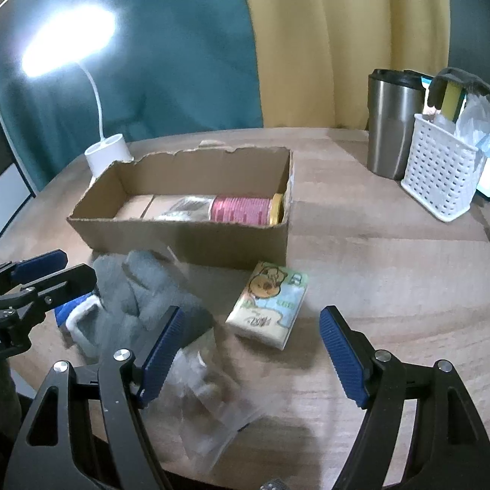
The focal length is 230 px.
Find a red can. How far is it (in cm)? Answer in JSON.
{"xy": [243, 210], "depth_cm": 19.6}
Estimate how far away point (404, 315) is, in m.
0.170
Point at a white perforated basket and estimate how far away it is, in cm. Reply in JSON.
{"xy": [439, 165], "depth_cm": 20.5}
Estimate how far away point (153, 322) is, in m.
0.158
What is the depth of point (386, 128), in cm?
25.8
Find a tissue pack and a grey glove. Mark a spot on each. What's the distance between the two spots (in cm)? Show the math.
Tissue pack: pixel (268, 305), depth ≈ 17.1 cm
Grey glove: pixel (138, 290), depth ≈ 17.9 cm
Gap in the image plane ≈ 11.0 cm
Depth gap = 17.9 − 17.1 = 0.8 cm
Distance = √(gap in the image plane² + depth gap²) = √(11.0² + 0.8²) = 11.0 cm
